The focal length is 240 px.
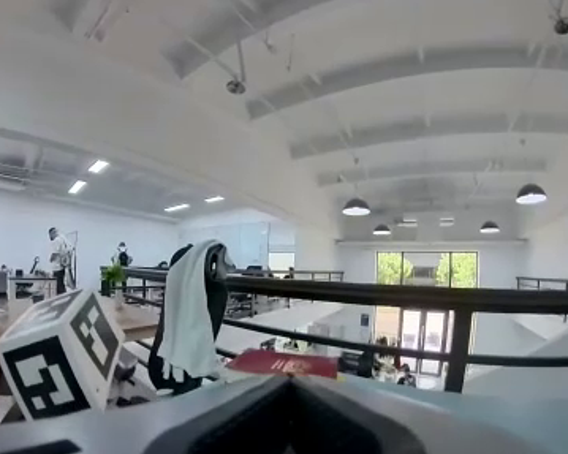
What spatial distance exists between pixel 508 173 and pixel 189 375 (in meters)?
6.693

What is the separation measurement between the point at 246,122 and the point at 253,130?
304 mm

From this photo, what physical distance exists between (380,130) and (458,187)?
282.9 centimetres

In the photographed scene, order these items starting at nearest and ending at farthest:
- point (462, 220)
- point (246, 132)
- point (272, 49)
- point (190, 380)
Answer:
point (190, 380), point (272, 49), point (246, 132), point (462, 220)

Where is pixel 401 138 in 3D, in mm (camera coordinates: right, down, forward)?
(2238, -1782, 4293)

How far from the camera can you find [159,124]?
309.3cm

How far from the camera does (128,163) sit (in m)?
2.828

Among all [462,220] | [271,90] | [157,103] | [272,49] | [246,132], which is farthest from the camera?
[462,220]

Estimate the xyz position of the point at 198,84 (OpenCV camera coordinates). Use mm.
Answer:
(-1295, -2166, 3356)

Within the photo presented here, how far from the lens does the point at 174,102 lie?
325.6cm

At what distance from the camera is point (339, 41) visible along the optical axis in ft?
8.952

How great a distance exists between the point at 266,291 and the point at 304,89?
3.459 m

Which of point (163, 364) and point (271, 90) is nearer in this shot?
point (163, 364)

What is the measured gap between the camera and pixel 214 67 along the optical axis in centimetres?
304.2

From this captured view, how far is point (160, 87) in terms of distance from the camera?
302.3 cm

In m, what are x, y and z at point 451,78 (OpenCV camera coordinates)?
(2.433, -2.323, 2.881)

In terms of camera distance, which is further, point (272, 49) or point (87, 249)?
point (87, 249)

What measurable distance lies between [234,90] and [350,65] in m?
1.806

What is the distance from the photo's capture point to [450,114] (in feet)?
12.097

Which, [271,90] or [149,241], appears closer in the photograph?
[271,90]

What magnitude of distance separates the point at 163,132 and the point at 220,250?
9.780 ft

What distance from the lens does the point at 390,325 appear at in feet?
20.966

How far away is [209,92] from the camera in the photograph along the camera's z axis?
11.649 feet
